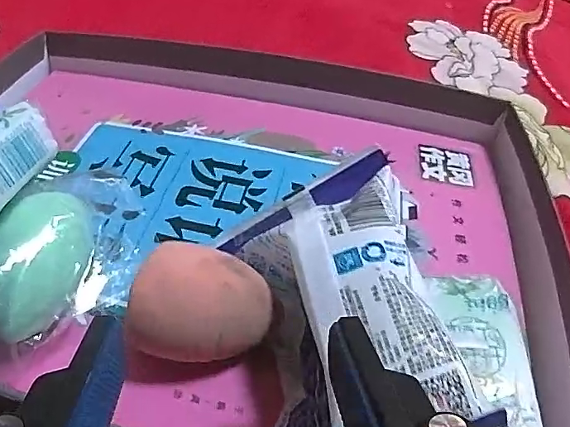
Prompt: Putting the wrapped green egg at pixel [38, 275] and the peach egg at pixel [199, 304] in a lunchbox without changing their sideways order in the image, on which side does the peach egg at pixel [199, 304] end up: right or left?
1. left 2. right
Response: 2

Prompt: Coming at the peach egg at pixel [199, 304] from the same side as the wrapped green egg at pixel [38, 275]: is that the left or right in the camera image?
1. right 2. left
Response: 2

